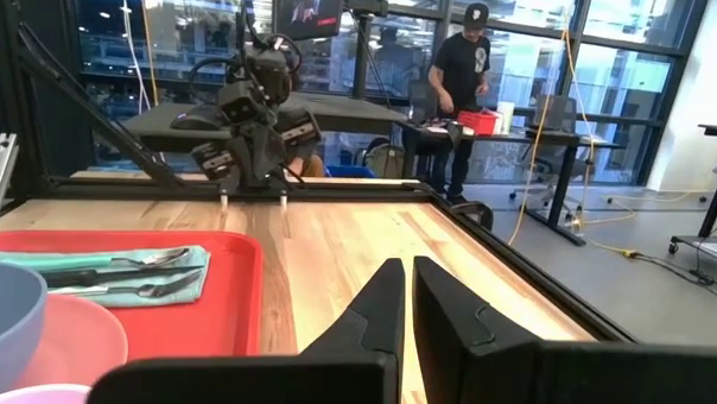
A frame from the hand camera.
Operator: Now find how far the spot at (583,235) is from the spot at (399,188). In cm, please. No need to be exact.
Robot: 281
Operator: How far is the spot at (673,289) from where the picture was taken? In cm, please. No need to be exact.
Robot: 240
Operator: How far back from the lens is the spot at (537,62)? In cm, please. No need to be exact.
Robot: 392
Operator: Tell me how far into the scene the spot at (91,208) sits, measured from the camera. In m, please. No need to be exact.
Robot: 0.63
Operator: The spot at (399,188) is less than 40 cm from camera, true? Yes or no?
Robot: No.
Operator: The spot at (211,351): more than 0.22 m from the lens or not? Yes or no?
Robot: Yes.
